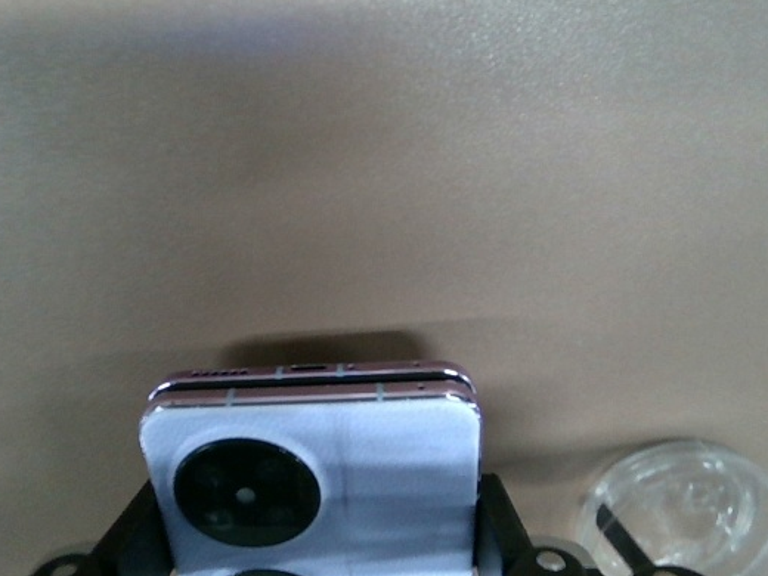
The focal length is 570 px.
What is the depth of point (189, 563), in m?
0.135
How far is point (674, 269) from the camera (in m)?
0.148
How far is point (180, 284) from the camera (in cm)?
14.1
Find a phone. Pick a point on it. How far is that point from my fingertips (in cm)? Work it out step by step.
Where the fingertips would meet: pixel (324, 491), depth ≈ 16.4 cm
Phone: pixel (318, 502), depth ≈ 12.7 cm
Forward = object depth − fingertip depth = 12.7 − 16.4 = -3.7 cm
Right of the fingertips ≈ 0.1 cm
Down from the fingertips ≈ -1.1 cm
Straight-line distance = √(forward² + right² + down²) = √((-3.7)² + 0.1² + (-1.1)²) = 3.9 cm
